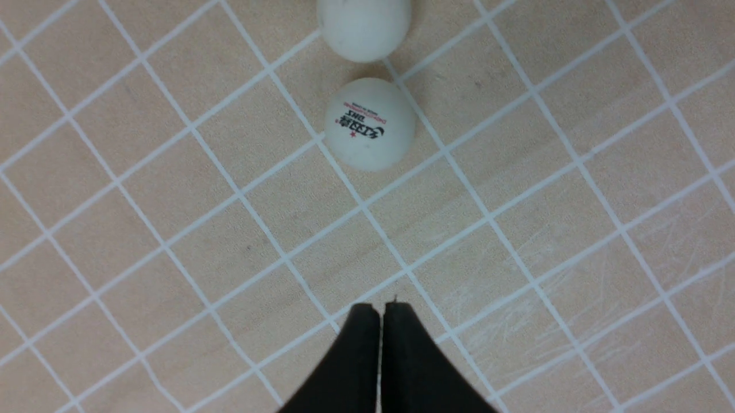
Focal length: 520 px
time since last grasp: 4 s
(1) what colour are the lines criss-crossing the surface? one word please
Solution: white
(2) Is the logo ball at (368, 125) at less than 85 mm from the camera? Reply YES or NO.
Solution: NO.
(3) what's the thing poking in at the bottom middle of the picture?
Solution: black gripper fingers
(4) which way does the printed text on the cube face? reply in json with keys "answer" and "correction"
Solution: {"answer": "it looks roughly upside down", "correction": "the printed text is on a round ball, not a cube"}
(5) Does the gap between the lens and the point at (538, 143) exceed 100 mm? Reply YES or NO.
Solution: YES.
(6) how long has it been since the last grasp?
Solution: it's been 4 seconds since the last grasp.
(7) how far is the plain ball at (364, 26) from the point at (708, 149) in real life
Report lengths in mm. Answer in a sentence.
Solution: The plain ball at (364, 26) lies at a distance from the point at (708, 149) of about 166 mm.
